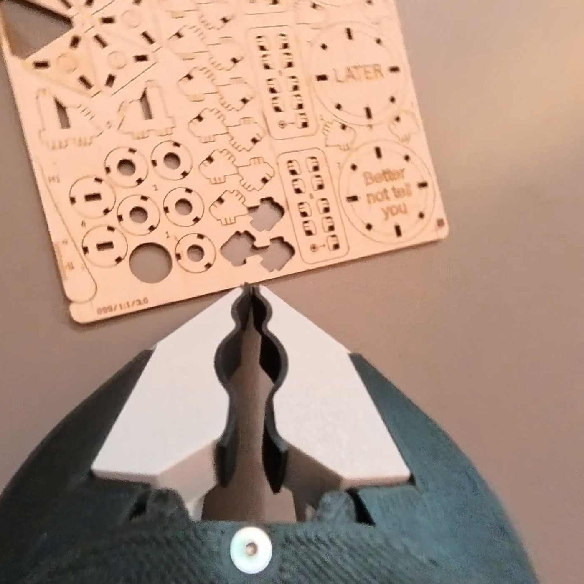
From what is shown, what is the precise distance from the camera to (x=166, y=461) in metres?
0.061

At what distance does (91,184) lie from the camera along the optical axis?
139 millimetres

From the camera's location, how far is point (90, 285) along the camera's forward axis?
5.25 inches

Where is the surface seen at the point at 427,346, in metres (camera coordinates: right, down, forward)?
(0.068, 0.030, 0.182)

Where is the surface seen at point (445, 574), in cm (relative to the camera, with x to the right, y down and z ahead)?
(2.1, 4.0, 4.7)

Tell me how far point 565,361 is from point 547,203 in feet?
0.297

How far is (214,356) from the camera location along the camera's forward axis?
0.089 metres

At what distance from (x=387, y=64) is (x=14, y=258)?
203 mm

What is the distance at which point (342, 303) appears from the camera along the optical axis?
0.170 metres

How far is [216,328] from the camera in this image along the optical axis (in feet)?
0.328

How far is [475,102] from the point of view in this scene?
0.687 ft

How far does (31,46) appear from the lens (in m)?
0.138

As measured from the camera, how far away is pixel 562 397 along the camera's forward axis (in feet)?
0.675

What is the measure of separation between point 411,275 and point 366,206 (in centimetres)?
4.2

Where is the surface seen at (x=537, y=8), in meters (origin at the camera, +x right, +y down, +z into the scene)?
(0.139, -0.163, 0.231)
